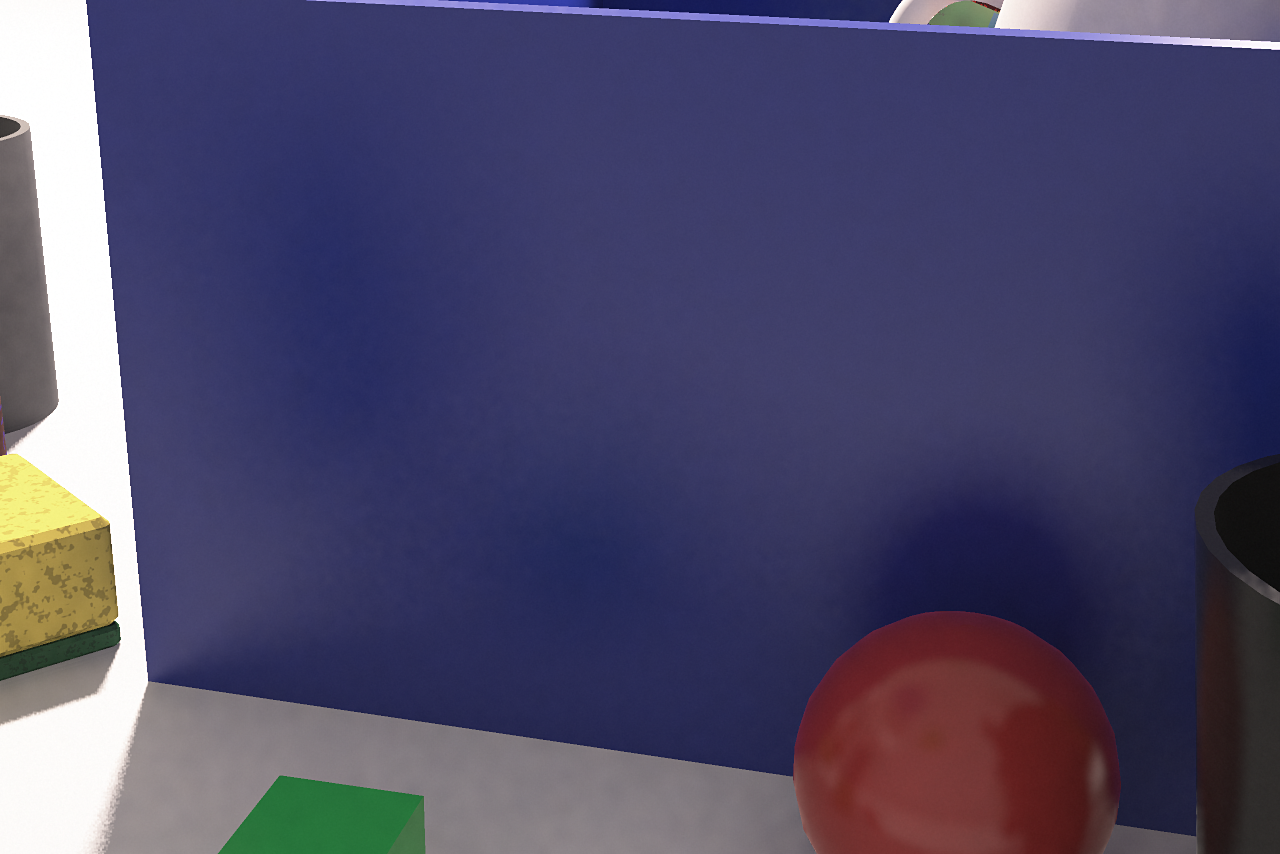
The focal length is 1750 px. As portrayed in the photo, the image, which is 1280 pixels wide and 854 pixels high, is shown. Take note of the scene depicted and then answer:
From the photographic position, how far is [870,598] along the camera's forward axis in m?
0.383

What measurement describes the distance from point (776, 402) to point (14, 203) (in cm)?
32.6

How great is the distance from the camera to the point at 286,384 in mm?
401

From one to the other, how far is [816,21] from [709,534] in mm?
113

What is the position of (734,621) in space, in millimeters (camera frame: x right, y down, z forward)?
(21, 44, 393)

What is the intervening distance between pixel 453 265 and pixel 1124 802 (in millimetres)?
189

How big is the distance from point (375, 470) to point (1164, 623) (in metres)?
0.178

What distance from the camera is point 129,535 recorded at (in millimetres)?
523

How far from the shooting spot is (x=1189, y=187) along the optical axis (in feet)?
1.106

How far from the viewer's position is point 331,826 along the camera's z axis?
32.8 centimetres

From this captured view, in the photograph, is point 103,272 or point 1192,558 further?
point 103,272

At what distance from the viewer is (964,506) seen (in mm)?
370

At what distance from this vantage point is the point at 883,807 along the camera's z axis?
32.0 cm

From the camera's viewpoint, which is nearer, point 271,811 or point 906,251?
point 271,811

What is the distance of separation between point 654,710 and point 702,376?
83 millimetres

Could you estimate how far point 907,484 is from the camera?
372mm

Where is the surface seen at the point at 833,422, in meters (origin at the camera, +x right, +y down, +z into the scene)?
(0.041, -0.001, 0.371)

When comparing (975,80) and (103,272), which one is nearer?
(975,80)

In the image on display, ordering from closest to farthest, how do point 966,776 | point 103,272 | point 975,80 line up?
point 966,776 < point 975,80 < point 103,272

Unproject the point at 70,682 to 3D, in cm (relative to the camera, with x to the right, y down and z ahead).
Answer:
(-14.3, 6.4, 43.8)

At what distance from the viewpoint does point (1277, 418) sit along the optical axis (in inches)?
13.70

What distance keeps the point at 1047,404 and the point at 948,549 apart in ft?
0.128

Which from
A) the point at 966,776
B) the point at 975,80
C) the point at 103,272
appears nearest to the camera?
the point at 966,776
